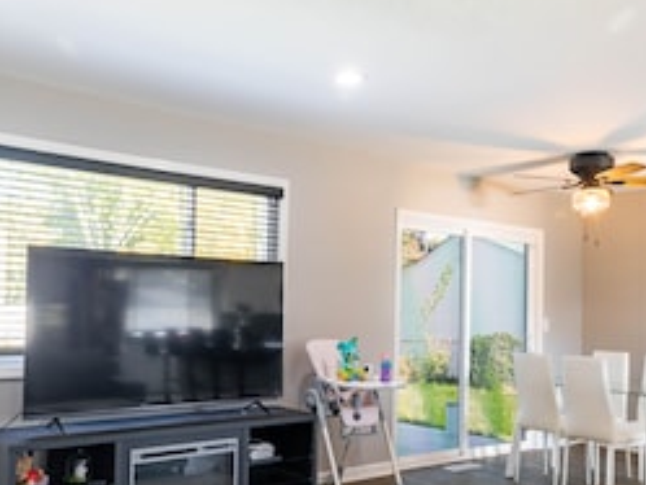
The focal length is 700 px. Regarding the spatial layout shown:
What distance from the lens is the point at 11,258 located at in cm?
370

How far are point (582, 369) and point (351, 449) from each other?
1712mm

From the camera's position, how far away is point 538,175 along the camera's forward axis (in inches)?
230

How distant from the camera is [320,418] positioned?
4.46 m

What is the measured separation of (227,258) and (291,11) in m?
1.87

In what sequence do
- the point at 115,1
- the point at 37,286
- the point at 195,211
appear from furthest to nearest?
the point at 195,211 > the point at 37,286 > the point at 115,1

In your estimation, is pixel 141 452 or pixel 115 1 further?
pixel 141 452

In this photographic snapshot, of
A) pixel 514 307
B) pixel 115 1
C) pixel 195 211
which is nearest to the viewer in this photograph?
pixel 115 1

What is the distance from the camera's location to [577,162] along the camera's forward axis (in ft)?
16.2

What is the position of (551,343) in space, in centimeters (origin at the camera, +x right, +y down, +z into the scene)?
(217, 98, 657)

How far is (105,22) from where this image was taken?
10.0 feet

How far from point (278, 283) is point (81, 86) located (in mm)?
1544

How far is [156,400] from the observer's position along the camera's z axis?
12.2 ft

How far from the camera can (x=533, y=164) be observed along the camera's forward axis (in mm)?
5490

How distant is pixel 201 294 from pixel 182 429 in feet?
2.53

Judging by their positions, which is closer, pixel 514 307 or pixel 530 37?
pixel 530 37

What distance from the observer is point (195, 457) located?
143 inches

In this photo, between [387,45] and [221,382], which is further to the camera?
[221,382]

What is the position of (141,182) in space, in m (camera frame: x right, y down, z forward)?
(-1.07, -0.33, 4.19)

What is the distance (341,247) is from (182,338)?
156cm

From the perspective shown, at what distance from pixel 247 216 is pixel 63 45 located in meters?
1.65

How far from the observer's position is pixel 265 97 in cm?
400

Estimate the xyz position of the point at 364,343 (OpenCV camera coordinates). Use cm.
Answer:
(31, 77, 511)
